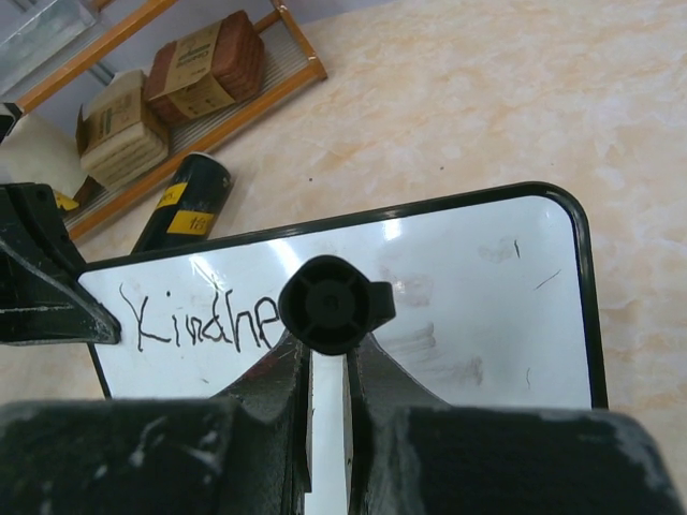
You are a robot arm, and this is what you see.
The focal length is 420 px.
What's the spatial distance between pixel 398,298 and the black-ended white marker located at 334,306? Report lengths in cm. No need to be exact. 12
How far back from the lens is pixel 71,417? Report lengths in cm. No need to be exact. 3
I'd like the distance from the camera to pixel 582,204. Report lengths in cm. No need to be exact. 31
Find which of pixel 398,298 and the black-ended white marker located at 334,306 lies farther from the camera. pixel 398,298
